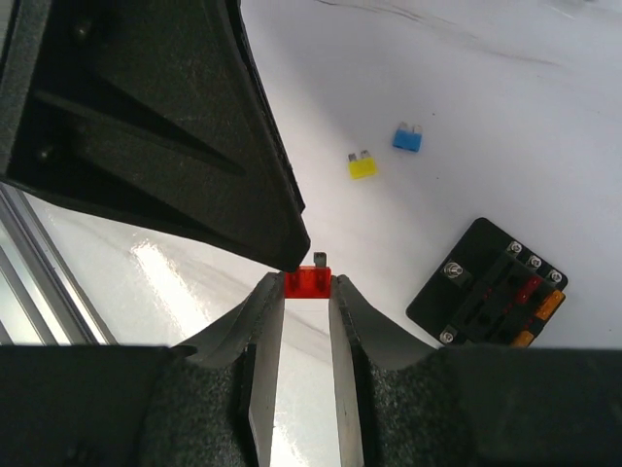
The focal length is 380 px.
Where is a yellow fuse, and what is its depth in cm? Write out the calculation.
Location: (362, 167)
Endpoints: (349, 167), (374, 162)
Size in pixels = √((374 - 349)² + (167 - 162)²) = 25 px
Actual size ≈ 1.8 cm
Depth = focal length · actual size / size in pixels = 380 · 1.8 / 25 = 27.4 cm
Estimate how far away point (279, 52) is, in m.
0.292
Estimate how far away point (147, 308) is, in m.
0.280
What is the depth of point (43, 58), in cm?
7.9
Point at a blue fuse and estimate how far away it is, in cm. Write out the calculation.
Location: (406, 138)
Endpoints: (395, 134), (420, 139)
Size in pixels = √((420 - 395)² + (139 - 134)²) = 25 px
Actual size ≈ 1.8 cm
Depth = focal length · actual size / size in pixels = 380 · 1.8 / 25 = 27.4 cm
